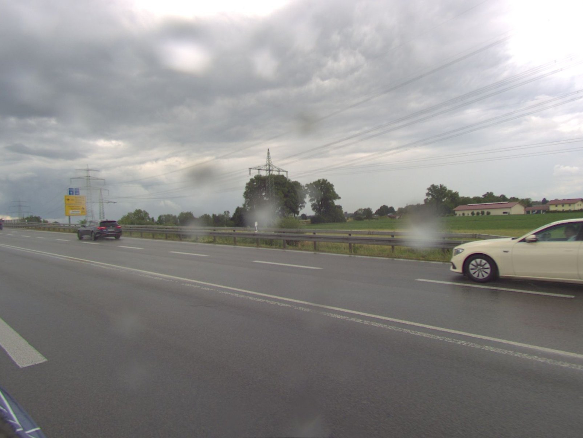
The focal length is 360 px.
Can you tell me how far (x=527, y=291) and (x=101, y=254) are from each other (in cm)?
1653

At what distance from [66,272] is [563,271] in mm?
12800

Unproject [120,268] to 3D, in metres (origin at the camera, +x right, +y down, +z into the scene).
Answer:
(-5.48, 1.54, 11.64)

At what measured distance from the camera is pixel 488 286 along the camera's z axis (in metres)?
7.74

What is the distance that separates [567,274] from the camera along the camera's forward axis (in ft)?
23.5

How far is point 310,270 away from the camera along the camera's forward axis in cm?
1050

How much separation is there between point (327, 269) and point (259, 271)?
1992mm

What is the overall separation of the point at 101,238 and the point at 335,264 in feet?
63.9

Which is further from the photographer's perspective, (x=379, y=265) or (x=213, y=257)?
(x=213, y=257)

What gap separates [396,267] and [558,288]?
4.20m

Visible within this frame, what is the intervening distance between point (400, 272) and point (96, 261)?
11.0 m

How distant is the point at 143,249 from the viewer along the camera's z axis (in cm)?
1906

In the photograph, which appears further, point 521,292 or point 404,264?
point 404,264

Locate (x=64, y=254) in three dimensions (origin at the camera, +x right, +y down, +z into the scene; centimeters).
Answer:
(-1086, 163, 1741)

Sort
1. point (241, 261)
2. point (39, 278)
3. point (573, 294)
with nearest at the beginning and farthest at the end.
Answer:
point (573, 294)
point (39, 278)
point (241, 261)

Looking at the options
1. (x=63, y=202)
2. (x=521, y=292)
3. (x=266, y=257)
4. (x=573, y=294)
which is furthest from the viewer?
(x=63, y=202)

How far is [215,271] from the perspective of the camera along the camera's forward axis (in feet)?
35.6

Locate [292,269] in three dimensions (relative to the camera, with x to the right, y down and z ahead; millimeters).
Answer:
(18, 1461, 10869)

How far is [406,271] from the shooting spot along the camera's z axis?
33.4 feet

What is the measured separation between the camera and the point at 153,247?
20359 mm

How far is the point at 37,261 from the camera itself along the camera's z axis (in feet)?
48.1

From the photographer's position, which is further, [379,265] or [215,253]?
[215,253]

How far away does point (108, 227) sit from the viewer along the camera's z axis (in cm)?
2481
